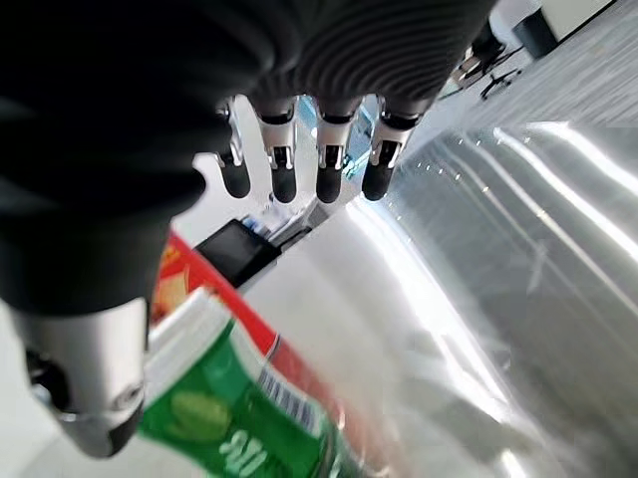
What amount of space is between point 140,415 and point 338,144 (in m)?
0.143

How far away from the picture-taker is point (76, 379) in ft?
0.218

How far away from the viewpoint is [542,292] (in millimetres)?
258

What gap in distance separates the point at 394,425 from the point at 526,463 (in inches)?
3.32

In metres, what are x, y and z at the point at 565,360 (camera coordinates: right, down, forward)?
(0.185, 0.075, 0.222)

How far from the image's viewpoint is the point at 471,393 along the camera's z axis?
241 mm

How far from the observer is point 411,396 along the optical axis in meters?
0.254

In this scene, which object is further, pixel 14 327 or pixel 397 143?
pixel 397 143

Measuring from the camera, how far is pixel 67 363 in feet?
0.211

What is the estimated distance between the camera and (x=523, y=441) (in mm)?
210

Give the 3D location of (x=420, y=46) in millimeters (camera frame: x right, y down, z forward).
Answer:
(26, -47, 71)

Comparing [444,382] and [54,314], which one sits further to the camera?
[444,382]

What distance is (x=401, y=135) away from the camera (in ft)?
0.447

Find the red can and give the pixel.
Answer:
(171, 281)

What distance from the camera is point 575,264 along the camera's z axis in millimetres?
254

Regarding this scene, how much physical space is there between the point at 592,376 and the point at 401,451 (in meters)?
0.138

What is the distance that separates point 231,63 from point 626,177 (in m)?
0.367

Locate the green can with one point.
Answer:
(239, 417)

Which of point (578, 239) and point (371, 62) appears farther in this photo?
point (578, 239)
